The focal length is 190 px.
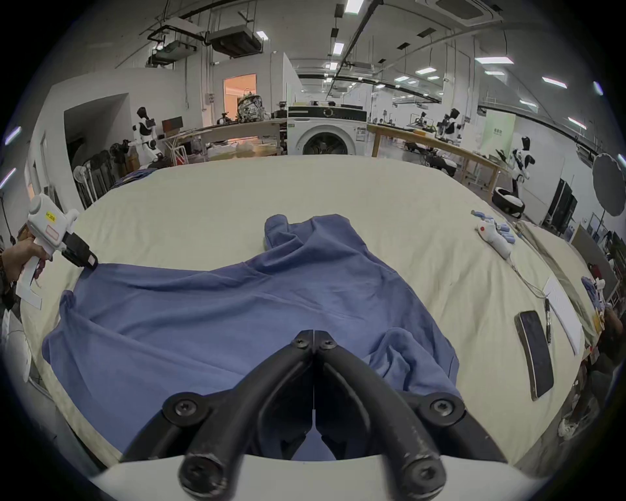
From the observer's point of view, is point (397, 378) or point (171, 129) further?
point (171, 129)

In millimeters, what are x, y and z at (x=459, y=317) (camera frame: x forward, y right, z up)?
(197, 206, -95)

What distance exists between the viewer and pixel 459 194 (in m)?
0.576

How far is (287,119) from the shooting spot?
1124 millimetres

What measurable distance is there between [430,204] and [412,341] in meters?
0.445

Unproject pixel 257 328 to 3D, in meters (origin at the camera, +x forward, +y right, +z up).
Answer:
(0.198, -0.064, -0.091)

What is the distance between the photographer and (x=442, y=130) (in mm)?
3052

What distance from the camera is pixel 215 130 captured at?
118.7cm

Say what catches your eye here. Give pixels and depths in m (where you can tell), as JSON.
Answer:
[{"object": "shirt", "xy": [236, 304], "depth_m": 0.214}, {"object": "phone", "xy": [536, 353]}]

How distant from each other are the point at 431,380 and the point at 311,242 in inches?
9.40

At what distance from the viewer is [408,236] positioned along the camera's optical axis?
13.20 inches

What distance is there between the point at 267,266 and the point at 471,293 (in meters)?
0.328

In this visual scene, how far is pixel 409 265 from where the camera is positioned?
0.907ft

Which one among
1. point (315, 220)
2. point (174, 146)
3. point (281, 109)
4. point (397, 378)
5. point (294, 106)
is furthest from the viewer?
point (174, 146)

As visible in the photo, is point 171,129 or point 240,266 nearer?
point 240,266

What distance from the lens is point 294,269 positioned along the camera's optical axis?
26.1 centimetres

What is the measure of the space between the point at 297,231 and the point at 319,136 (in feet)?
4.054

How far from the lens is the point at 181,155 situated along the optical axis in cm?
318.7
